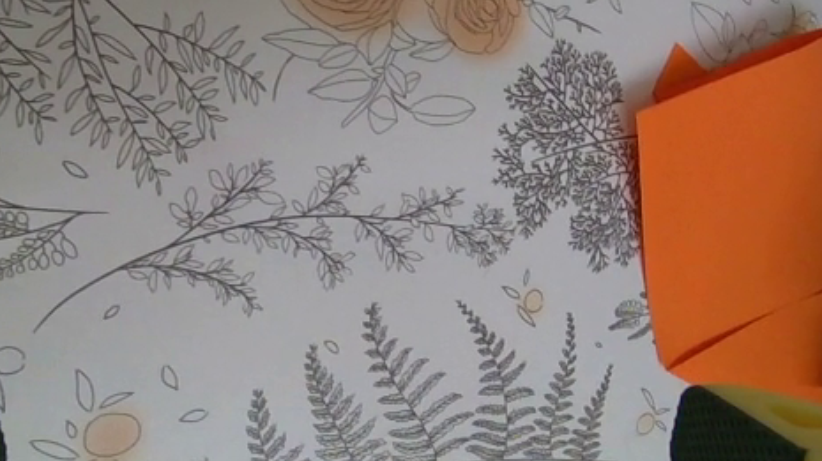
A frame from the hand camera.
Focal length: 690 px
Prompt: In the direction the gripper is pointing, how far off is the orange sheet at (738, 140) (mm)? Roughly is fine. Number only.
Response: 142

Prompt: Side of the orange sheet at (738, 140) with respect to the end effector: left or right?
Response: right

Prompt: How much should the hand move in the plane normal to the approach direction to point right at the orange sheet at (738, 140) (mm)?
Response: 137 right / 20 down

